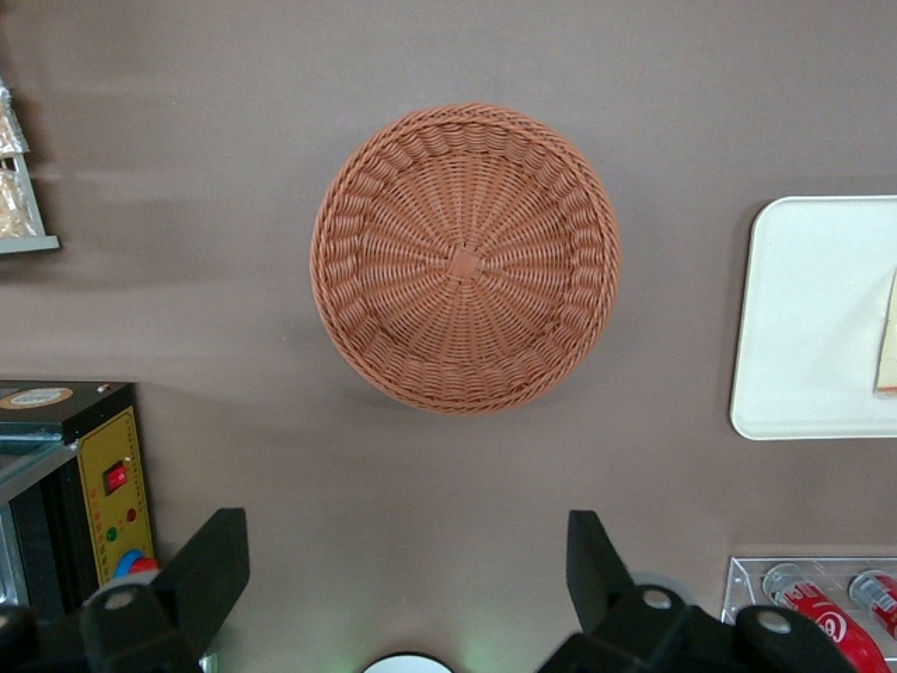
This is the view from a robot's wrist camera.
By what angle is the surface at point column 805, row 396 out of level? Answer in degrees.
around 0 degrees
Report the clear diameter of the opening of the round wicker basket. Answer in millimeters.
around 274 millimeters
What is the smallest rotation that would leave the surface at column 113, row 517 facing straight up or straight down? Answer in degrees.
around 90 degrees
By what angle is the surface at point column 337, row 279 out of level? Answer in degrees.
around 55 degrees
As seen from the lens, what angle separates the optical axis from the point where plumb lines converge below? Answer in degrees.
around 14 degrees
